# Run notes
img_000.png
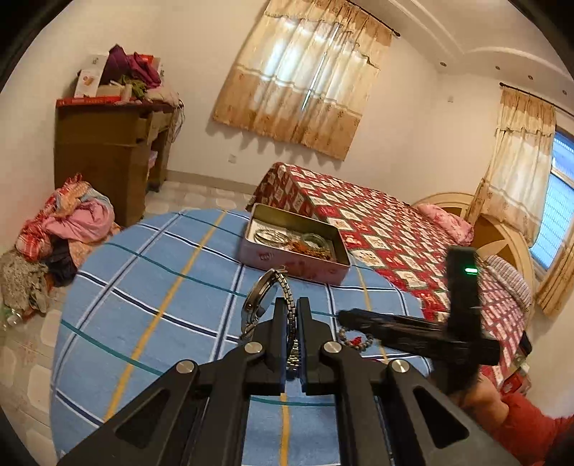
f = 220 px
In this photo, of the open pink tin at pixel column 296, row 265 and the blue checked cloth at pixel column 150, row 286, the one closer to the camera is the blue checked cloth.
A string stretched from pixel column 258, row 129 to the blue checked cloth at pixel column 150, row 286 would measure 80.2 inches.
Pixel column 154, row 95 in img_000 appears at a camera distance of 37.7 inches.
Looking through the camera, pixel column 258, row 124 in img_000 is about 73.3 inches away.
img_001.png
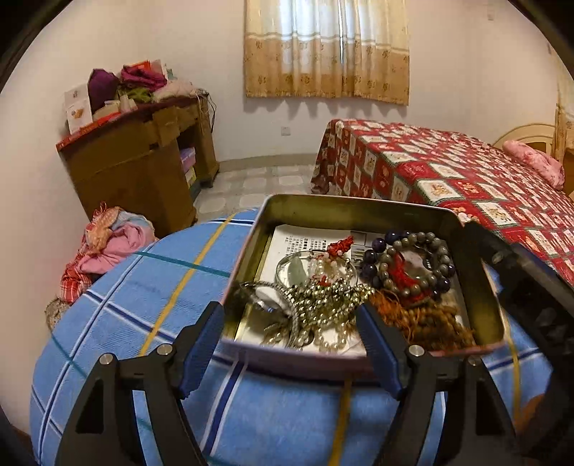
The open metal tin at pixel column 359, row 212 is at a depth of 8.3 inches.
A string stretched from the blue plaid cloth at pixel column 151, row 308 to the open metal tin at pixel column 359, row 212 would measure 8.6 inches.
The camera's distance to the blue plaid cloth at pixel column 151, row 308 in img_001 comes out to 6.5 inches.
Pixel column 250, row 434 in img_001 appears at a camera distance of 3.9 inches.
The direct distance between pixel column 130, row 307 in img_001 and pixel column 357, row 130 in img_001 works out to 34.5 inches.
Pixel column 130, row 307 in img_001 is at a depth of 6.4 inches.
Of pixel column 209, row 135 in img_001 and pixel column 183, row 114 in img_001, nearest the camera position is pixel column 183, row 114 in img_001.
